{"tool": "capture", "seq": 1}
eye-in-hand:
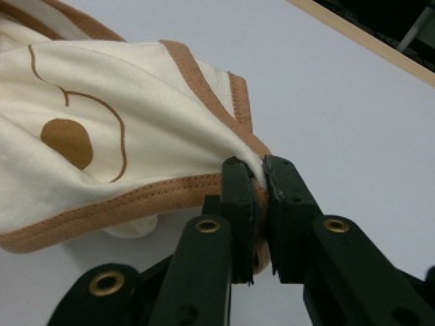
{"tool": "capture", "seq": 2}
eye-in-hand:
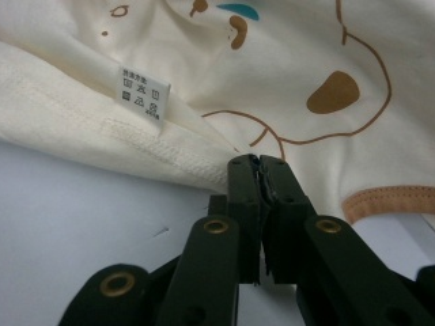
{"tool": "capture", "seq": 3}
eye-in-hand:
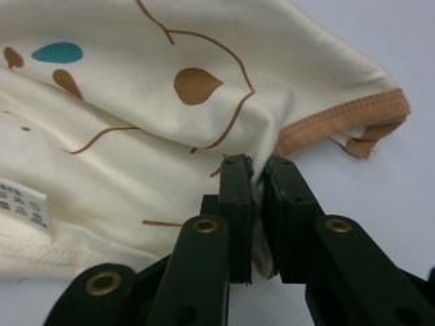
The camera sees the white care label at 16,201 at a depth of 93 millimeters.
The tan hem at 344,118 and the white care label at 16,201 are 119 millimeters apart.
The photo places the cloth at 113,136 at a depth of 115 millimeters.
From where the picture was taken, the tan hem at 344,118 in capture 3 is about 116 millimeters away.
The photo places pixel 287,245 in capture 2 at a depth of 76 millimeters.
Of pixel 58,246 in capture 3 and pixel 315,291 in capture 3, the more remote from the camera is pixel 58,246 in capture 3.
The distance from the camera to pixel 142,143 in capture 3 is 115 millimeters.
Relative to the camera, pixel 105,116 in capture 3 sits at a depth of 120 millimeters.
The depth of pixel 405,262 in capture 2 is 117 millimeters.
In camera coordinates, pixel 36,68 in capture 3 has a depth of 123 millimeters.
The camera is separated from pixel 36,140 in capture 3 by 108 millimeters.
